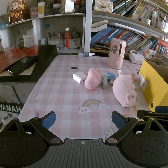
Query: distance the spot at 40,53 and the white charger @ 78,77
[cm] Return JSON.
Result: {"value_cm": 34.9}
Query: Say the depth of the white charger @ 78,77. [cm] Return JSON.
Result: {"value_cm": 38.3}
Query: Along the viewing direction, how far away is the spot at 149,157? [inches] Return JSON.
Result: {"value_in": 1.3}
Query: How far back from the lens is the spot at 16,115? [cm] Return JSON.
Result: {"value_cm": 75.9}
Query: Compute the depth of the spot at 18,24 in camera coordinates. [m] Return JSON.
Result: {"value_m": 0.618}
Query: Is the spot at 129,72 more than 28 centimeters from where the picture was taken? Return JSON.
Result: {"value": true}
